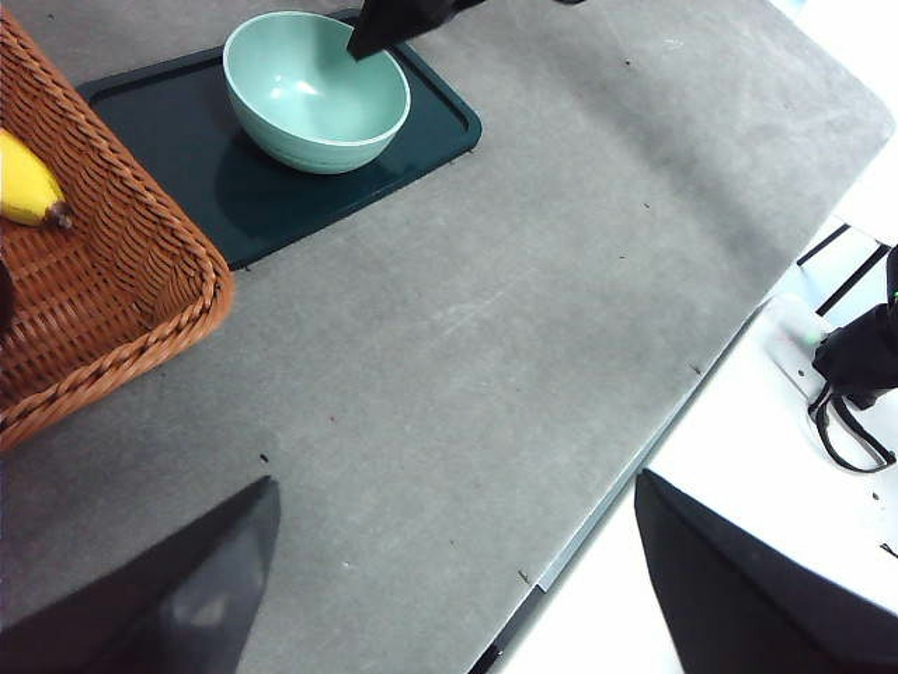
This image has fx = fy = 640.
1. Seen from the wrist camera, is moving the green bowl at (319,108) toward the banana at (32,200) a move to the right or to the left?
Left
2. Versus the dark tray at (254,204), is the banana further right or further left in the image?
Left
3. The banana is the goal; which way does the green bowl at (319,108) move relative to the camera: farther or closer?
Closer
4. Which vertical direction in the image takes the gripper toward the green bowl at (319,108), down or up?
Up
